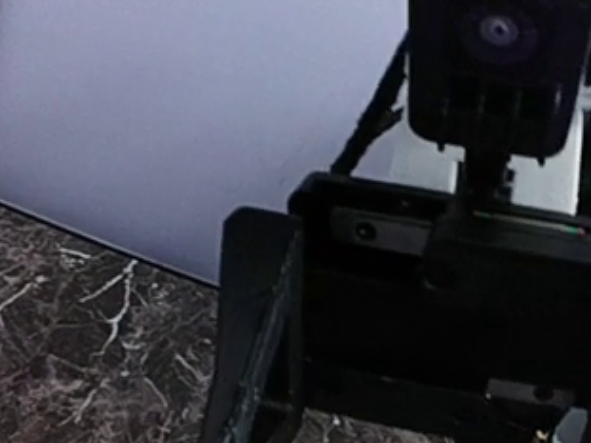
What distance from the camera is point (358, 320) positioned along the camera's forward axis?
0.591ft

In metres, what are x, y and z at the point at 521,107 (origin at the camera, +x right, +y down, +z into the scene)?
(0.048, -0.025, 0.133)

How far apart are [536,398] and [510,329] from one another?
0.078 feet

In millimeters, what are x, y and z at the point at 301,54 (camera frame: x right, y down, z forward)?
(4, -190, 731)

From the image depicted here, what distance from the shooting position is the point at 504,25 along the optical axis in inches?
4.69

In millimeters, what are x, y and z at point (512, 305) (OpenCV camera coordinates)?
(53, 21, 155)

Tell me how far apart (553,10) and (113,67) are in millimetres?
737

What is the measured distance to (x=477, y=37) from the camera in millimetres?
123

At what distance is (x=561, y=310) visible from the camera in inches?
5.96

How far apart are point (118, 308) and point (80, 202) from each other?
8.79 inches

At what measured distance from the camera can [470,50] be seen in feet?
0.414

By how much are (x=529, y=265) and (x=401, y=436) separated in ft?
1.794

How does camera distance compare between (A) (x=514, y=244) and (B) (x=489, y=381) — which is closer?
(A) (x=514, y=244)

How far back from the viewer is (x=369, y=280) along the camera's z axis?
0.177m

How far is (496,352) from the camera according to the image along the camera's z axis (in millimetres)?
170

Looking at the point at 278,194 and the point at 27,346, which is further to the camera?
the point at 278,194

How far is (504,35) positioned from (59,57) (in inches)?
30.31

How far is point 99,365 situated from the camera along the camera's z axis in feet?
2.017

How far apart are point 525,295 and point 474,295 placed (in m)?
0.013

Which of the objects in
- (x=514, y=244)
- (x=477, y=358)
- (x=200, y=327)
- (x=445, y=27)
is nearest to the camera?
(x=445, y=27)

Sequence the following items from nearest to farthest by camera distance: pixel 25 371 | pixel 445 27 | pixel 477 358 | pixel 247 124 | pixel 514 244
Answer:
pixel 445 27
pixel 514 244
pixel 477 358
pixel 25 371
pixel 247 124

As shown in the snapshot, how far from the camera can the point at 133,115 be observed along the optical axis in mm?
798

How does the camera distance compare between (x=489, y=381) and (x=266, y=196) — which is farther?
(x=266, y=196)
